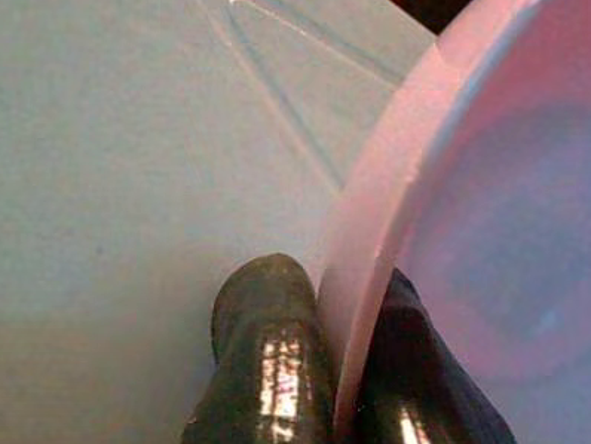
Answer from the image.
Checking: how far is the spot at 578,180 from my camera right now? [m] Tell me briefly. The range from the camera to the spot at 578,180 is 0.125 meters.
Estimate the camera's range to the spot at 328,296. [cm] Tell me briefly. In this image, the depth of the spot at 328,296 is roughly 7.5 centimeters.
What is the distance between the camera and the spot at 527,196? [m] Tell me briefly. The spot at 527,196 is at a depth of 0.123 meters.
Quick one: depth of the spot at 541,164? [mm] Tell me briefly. The estimated depth of the spot at 541,164 from the camera is 121 millimeters.
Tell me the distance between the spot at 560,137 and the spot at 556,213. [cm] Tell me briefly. Taking depth into account, the spot at 560,137 and the spot at 556,213 are 1.6 centimeters apart.
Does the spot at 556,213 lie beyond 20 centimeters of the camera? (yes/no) No
